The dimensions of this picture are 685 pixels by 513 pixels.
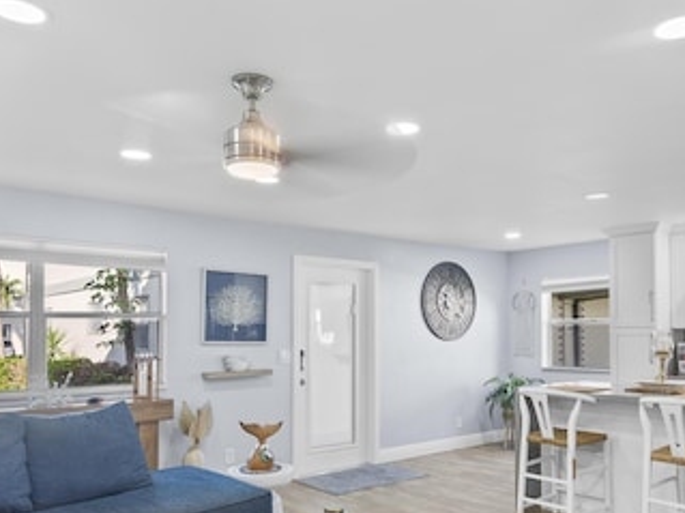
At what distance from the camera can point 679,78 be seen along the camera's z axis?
8.55 feet

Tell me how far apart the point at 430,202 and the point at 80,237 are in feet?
8.65

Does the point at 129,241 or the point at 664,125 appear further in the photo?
the point at 129,241

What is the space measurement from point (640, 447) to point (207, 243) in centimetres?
371

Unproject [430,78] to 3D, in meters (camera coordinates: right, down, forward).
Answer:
(0.36, -0.71, 2.67)

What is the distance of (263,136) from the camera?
265 cm

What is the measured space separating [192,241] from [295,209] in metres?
0.93

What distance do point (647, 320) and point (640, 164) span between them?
102 inches

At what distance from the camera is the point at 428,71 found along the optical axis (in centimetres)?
260

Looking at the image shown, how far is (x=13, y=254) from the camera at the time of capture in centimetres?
469

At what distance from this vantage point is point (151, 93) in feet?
9.46

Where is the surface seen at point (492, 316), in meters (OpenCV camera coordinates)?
(1.86, 0.75, 7.87)

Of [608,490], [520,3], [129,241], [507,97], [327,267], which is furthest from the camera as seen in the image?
[327,267]

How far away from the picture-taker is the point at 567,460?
4.02 meters

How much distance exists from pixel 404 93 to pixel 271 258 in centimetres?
334

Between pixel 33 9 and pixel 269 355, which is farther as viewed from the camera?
pixel 269 355

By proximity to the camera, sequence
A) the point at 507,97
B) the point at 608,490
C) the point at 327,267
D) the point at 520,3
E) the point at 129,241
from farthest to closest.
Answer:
the point at 327,267
the point at 129,241
the point at 608,490
the point at 507,97
the point at 520,3

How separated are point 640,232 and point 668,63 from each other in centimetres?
398

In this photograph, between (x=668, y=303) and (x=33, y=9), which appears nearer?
(x=33, y=9)

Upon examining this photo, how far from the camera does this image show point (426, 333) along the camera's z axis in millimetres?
7159

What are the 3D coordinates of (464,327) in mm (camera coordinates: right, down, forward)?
(1454, 850, 7544)

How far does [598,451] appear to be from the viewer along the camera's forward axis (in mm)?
4299

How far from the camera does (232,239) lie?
5.74 meters
